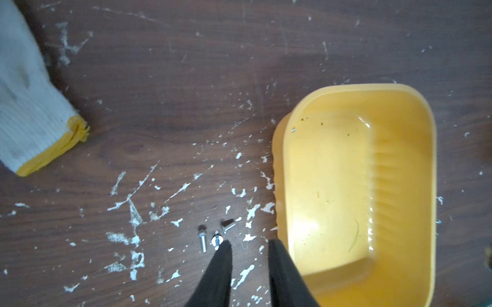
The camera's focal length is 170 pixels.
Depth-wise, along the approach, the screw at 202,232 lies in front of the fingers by 7.0 centimetres.
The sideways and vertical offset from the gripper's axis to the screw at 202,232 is 5.0 centimetres to the left and 7.3 centimetres down.
